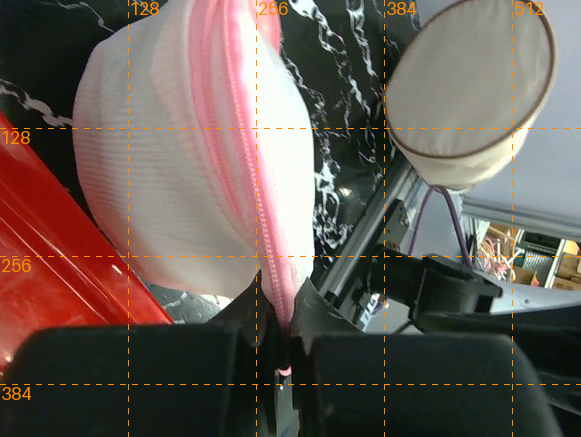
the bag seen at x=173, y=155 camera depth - 131 mm
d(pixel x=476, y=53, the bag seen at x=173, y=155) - 332 mm
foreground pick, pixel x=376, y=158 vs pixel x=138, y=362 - pixel x=138, y=362
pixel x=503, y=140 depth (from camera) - 321 mm
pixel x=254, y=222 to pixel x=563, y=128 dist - 589 mm
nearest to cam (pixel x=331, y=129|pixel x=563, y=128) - pixel x=331, y=129
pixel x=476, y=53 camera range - 336 mm
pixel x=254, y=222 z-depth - 109 mm
